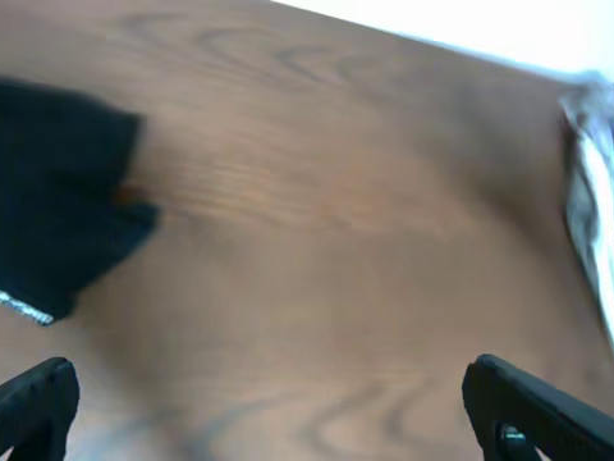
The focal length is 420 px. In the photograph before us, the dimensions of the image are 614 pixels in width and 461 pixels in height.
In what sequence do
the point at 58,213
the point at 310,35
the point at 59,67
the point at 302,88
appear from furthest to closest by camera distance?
the point at 310,35 > the point at 302,88 > the point at 59,67 > the point at 58,213

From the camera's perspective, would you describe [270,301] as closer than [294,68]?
Yes

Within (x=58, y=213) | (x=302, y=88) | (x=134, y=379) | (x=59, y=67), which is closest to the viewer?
(x=58, y=213)

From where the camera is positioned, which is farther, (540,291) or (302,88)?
(540,291)

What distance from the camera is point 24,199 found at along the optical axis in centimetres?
31.3

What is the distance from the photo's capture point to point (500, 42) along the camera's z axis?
75.9cm

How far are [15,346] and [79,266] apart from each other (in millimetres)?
86

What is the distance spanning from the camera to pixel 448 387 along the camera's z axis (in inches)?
19.65

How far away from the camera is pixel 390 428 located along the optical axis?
17.70 inches

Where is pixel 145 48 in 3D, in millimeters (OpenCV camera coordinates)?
(-195, -219, 482)

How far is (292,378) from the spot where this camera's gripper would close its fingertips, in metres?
0.347

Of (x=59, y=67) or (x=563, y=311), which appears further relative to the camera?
(x=563, y=311)

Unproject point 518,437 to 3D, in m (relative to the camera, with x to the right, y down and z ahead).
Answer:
(0.041, 0.040, 0.084)

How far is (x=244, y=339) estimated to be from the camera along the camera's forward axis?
0.414 m

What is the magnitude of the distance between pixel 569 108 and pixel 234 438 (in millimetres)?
825

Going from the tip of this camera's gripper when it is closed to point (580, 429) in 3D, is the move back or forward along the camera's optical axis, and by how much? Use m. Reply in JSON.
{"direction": "back", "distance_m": 0.029}

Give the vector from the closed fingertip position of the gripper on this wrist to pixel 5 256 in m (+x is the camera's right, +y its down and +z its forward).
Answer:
(-0.221, -0.014, 0.201)

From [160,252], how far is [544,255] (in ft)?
1.844

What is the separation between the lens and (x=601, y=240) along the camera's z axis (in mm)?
656

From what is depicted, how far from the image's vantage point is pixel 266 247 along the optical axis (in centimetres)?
46.0

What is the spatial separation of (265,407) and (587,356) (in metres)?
0.488

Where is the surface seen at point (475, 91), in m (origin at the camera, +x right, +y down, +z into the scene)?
(0.284, -0.236, 0.730)

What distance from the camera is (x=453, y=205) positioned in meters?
0.610

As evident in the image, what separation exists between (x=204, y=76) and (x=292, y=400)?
1.271 ft

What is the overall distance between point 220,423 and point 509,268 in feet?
1.485

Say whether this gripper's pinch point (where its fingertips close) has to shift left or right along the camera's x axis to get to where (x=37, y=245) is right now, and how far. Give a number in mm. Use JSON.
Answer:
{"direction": "left", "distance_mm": 203}

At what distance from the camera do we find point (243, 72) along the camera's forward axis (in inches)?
20.97
